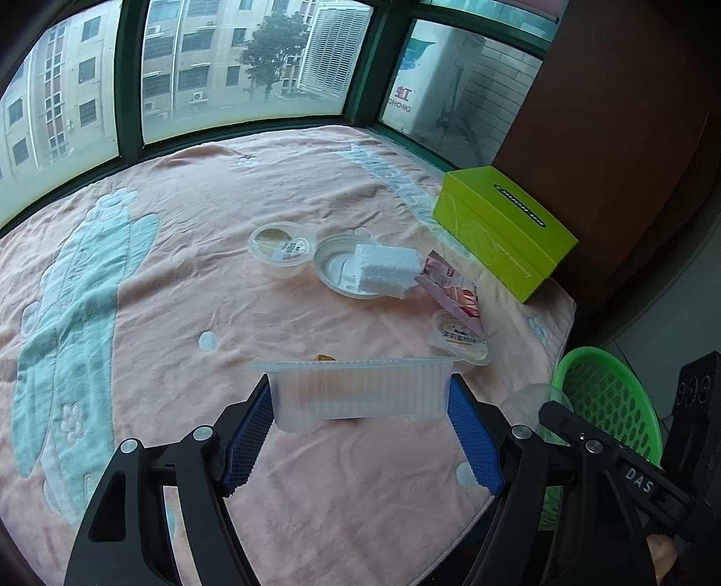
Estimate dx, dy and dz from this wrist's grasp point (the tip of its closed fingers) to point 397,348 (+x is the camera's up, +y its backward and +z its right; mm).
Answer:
(-5, -130, 37)

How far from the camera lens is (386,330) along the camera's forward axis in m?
0.271

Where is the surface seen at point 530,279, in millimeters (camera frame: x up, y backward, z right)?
(37, -326, 234)

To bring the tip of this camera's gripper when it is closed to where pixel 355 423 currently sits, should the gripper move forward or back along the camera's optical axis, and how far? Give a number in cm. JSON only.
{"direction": "forward", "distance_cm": 7.7}

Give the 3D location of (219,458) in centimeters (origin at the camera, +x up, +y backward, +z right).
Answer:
(-4.4, -6.4, -4.1)

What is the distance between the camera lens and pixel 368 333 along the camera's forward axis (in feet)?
0.867

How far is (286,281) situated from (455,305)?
167mm

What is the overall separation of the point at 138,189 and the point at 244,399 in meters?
0.401

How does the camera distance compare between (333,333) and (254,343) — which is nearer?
(254,343)

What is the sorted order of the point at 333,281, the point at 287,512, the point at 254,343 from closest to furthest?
the point at 287,512
the point at 254,343
the point at 333,281

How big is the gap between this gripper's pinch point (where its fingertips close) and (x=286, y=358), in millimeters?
116

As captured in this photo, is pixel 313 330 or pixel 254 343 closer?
pixel 254 343

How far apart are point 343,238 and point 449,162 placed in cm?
48.9

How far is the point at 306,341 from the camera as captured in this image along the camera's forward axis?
244mm

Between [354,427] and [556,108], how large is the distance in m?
0.542

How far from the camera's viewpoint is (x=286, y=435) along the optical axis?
0.189 metres

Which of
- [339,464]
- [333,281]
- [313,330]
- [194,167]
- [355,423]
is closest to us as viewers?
[339,464]

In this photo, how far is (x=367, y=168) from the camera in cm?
50.1

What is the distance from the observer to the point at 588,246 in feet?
1.150

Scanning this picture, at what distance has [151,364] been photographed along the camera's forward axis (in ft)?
0.618

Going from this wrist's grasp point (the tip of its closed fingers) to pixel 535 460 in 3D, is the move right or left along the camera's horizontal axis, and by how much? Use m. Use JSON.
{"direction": "right", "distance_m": 0.051}

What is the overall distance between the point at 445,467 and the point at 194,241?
0.353 metres

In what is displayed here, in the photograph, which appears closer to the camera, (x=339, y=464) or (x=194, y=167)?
(x=339, y=464)

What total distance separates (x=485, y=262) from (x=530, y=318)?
109 mm

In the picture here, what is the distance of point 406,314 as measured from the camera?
29.0 cm

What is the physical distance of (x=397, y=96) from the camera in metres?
0.807

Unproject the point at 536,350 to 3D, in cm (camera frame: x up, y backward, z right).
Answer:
(-5.7, -30.0, 22.7)
